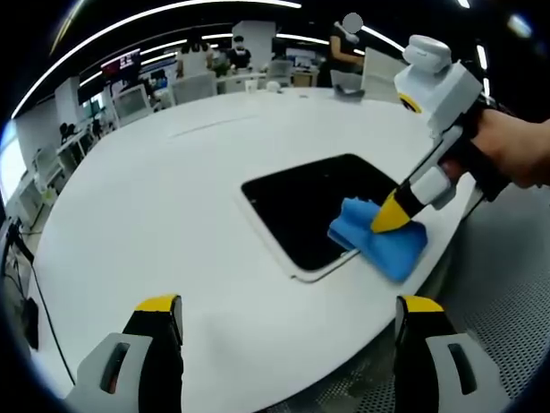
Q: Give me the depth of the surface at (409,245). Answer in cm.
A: Around 14.7 centimetres
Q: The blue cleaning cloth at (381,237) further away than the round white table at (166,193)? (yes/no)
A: No
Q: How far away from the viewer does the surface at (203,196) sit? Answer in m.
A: Around 0.262 metres
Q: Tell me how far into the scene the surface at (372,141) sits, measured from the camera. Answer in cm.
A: Around 42.3 centimetres
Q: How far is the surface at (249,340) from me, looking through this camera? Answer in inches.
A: Around 5.0 inches
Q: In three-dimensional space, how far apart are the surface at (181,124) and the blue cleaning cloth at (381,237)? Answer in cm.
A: Around 67.8 centimetres
